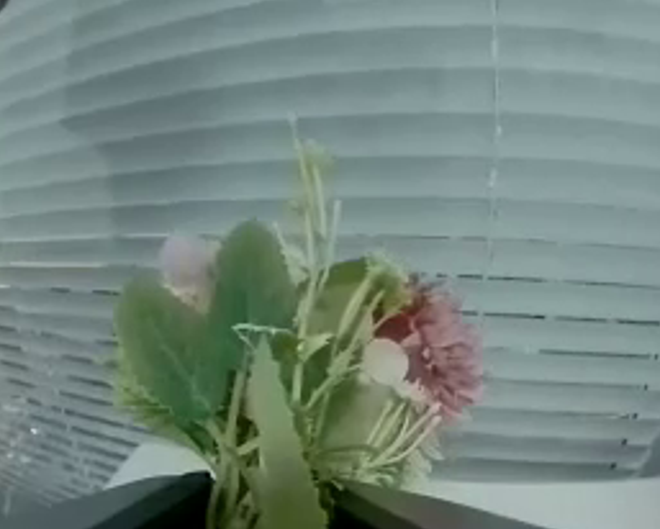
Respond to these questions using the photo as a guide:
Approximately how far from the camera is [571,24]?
0.280m

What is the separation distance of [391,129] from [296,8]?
13.3cm

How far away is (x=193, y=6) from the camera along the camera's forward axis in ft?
1.018

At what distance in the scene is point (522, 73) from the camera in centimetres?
29.8

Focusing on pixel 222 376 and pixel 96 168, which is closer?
pixel 222 376

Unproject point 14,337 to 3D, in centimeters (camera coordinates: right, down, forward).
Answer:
(-48.3, 11.3, 47.2)

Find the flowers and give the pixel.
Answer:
[296, 360]

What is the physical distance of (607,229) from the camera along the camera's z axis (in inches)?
12.74

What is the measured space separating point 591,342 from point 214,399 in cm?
38.9

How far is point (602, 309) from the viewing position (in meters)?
0.345

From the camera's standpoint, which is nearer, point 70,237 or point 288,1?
point 288,1

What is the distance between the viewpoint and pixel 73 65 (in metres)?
0.338

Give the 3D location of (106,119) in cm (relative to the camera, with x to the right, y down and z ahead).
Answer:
(-23.0, -15.7, 35.2)

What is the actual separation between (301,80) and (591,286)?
322 millimetres

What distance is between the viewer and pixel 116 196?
37.6cm

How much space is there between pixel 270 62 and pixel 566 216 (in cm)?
29.1

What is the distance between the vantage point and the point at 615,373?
360 millimetres
